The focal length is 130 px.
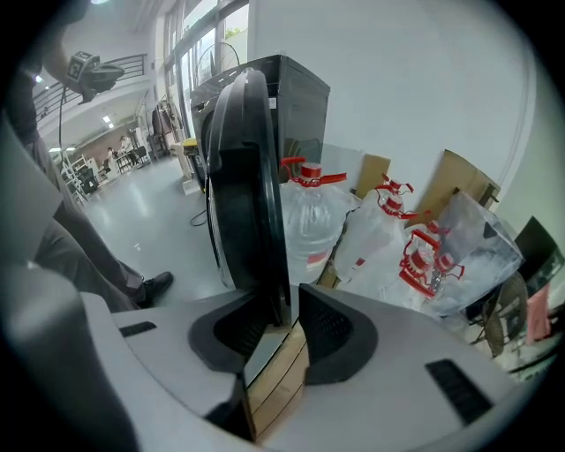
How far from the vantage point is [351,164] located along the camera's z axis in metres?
0.81

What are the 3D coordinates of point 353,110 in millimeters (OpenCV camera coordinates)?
(501, -788, 739)

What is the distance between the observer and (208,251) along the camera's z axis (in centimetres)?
78.4

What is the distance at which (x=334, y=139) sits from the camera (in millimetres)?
929

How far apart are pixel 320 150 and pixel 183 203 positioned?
1.32 meters

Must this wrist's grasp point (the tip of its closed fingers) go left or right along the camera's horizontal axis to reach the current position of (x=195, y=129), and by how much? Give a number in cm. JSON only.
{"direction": "left", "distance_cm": 48.8}

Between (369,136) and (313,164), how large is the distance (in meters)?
0.79

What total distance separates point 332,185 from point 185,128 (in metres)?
3.86

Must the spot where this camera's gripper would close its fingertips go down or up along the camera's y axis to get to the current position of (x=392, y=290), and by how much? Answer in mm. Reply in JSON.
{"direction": "down", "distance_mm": 145}

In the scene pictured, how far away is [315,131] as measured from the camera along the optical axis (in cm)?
60.2

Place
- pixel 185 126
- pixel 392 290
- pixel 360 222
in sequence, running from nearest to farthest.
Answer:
pixel 392 290 → pixel 360 222 → pixel 185 126

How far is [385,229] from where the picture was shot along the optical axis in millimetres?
456

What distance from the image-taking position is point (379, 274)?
34.4 centimetres

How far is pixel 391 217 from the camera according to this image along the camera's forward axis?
451mm

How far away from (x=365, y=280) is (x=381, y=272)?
0.07 m

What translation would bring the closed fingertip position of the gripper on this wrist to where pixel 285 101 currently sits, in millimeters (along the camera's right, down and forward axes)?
(12, -427, 232)

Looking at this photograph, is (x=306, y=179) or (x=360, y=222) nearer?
(x=306, y=179)

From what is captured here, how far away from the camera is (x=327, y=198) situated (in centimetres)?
39.1

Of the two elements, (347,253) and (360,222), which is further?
(347,253)

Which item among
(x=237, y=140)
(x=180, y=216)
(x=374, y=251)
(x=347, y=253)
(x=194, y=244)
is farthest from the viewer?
(x=180, y=216)

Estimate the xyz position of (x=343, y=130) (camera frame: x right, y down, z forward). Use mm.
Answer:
(453, -680, 852)

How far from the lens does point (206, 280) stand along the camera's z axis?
2.117ft

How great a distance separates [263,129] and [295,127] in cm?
47.2

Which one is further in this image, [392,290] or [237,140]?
[392,290]

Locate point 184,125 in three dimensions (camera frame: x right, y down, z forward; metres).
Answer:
(-2.388, -2.280, 2.388)

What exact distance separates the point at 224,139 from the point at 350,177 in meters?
0.97

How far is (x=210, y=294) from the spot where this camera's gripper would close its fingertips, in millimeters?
700
